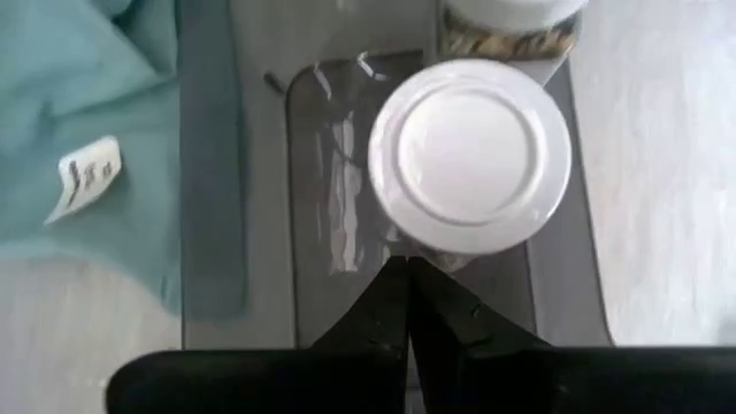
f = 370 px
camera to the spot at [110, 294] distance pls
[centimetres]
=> The spot at [110, 294] sits about 20.6 cm away.
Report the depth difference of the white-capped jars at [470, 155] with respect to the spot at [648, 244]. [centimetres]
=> Just about -7.5 cm.
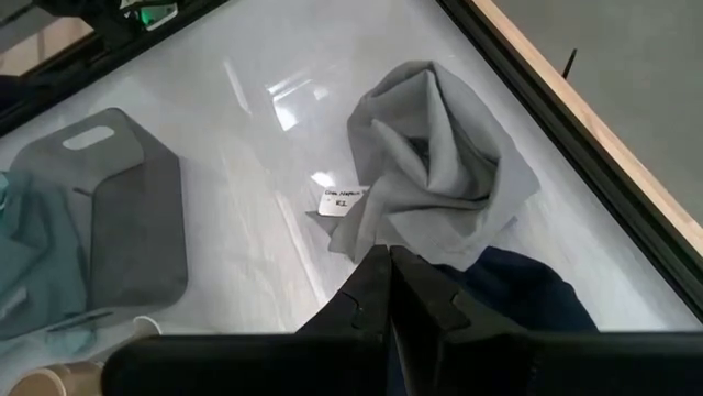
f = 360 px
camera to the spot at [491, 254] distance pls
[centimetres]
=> The spot at [491, 254] sits about 26.6 cm away.
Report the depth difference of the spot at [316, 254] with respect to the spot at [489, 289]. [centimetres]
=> Just about 6.5 cm.
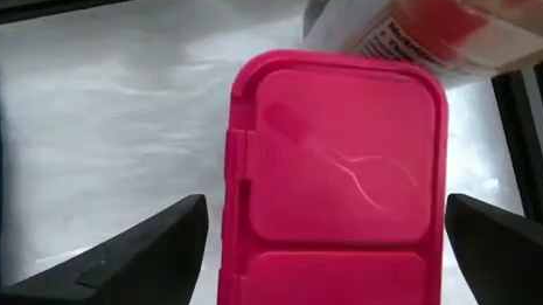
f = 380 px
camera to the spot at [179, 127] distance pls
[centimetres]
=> The spot at [179, 127] sits about 15.7 cm away.
